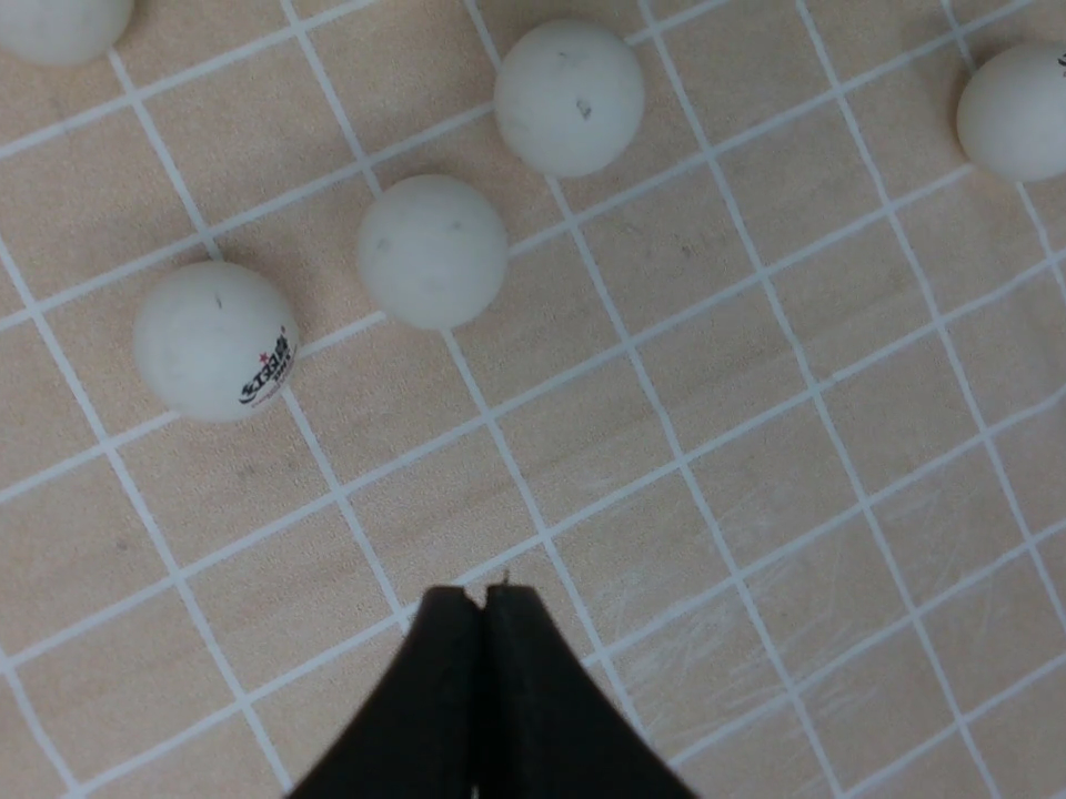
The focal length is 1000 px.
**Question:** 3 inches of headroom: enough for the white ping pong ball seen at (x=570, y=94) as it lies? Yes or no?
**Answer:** yes

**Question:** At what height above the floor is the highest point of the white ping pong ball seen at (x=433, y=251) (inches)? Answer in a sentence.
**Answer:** Measured up from the floor, the highest point of the white ping pong ball seen at (x=433, y=251) is at 1.5 inches.

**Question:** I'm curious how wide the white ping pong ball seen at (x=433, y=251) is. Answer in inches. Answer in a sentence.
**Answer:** A gripper closing on the white ping pong ball seen at (x=433, y=251) needs an opening of about 1.5 inches.

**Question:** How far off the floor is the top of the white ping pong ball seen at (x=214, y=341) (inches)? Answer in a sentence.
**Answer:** The top of the white ping pong ball seen at (x=214, y=341) is 1.5 inches above the floor.

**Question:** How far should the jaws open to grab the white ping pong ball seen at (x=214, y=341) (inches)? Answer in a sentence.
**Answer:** To grasp the white ping pong ball seen at (x=214, y=341), the gripper must open about 1.5 inches.

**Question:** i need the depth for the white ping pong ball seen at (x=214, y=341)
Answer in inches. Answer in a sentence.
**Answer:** From the lens, the white ping pong ball seen at (x=214, y=341) is about 9.2 inches away.

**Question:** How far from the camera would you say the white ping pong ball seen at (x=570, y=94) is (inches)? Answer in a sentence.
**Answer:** Relative to the camera, the white ping pong ball seen at (x=570, y=94) sits at a depth of 9.9 inches.

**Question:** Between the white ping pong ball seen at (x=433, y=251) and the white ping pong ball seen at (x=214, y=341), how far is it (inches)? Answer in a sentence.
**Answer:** Measured in 3D, the distance from the white ping pong ball seen at (x=214, y=341) to the white ping pong ball seen at (x=433, y=251) is 2.2 inches.

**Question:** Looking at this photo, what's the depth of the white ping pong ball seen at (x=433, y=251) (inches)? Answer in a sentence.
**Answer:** The white ping pong ball seen at (x=433, y=251) appears at a camera distance of 9.6 inches.

